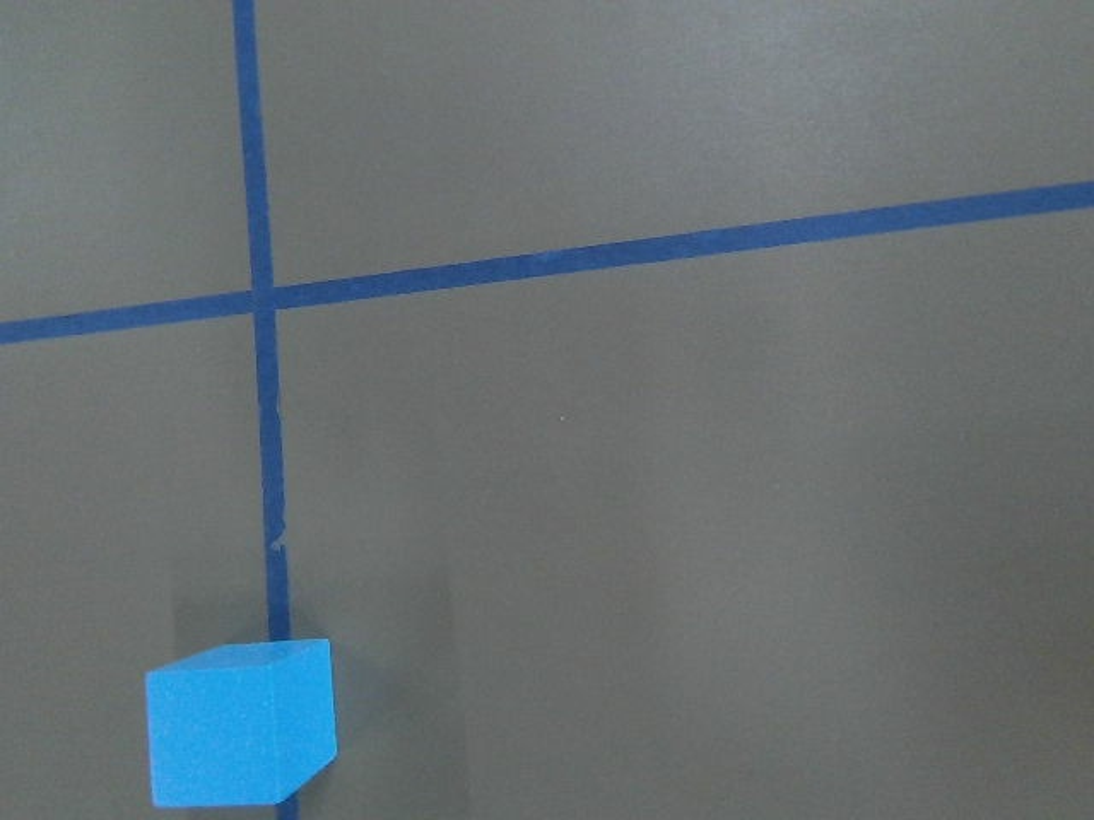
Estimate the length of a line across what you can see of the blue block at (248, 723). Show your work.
Physical size ~ 7.0 cm
Edge pixels: (150, 729), (334, 719)
Apparent size = sqrt((334 - 150)**2 + (729 - 719)**2) = 184 px
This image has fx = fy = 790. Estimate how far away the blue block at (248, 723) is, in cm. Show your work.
Depth = focal length * physical size / apparent size = 790 * 7.0 / 184 = 30.1 cm
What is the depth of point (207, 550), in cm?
35.1
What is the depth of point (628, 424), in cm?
32.8
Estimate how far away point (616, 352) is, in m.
0.33
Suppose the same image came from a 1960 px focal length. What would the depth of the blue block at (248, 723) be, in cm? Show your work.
Depth = focal length * physical size / apparent size = 1960 * 7.0 / 184 = 74.6 cm
